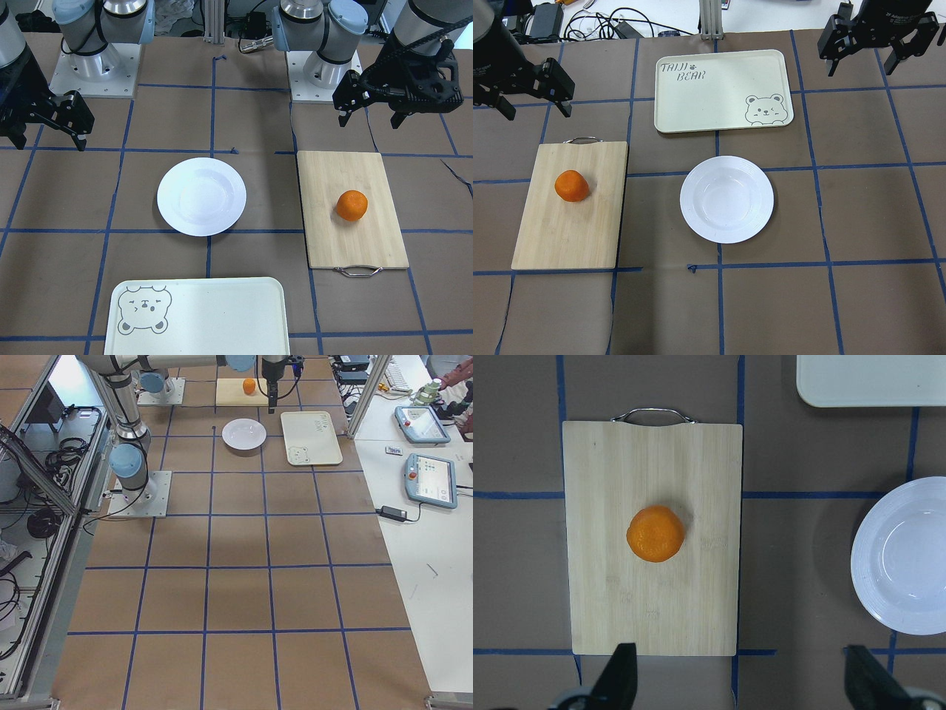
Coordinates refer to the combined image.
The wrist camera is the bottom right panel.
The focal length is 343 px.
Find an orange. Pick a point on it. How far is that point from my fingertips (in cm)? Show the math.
Where the fingertips would meet: pixel (738, 656), depth: about 16.0 cm
Orange: pixel (656, 533), depth: about 42.0 cm
Ahead = object depth - fingertip depth = 42.0 - 16.0 = 26.0 cm
Right of the fingertips: about -8.0 cm
Down from the fingertips: about -5.8 cm
Distance = sqrt(ahead^2 + right^2 + down^2) = sqrt(26.0^2 + (-8.0)^2 + (-5.8)^2) = 27.8 cm
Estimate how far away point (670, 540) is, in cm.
42.3
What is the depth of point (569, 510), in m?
0.483
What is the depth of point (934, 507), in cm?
47.3
